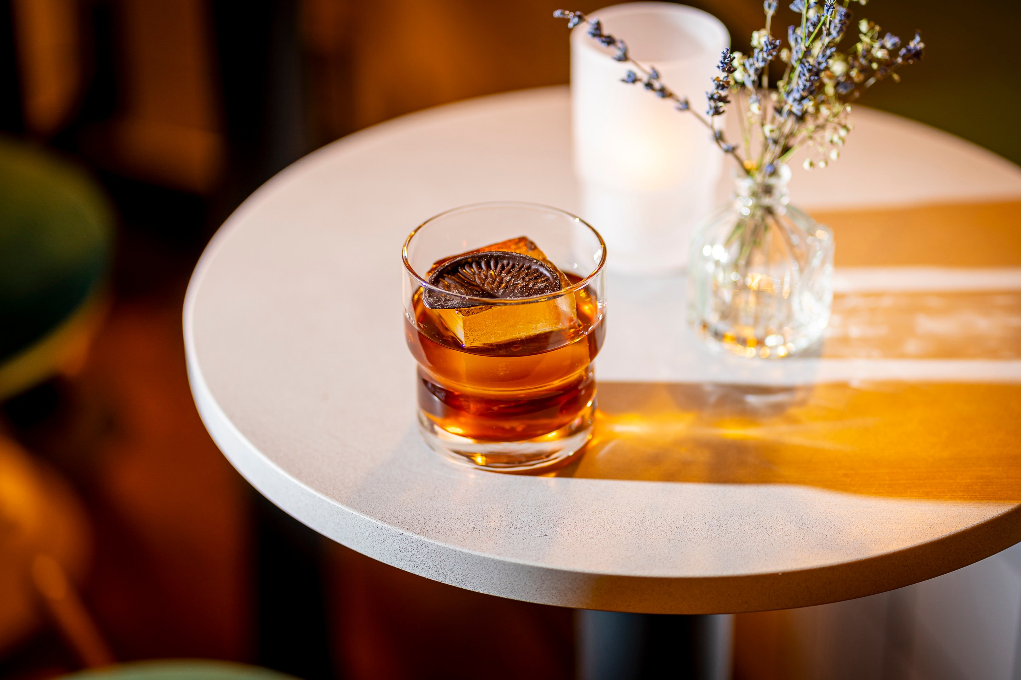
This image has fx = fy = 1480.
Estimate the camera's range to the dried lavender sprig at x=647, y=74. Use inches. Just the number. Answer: 26
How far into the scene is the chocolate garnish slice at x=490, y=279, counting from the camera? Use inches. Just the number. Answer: 24
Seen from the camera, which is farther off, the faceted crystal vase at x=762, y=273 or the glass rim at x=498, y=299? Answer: faceted crystal vase
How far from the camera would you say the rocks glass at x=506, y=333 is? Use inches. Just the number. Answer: 24
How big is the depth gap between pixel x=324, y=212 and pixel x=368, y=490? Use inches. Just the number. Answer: 8
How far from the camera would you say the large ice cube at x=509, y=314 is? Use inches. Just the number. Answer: 23
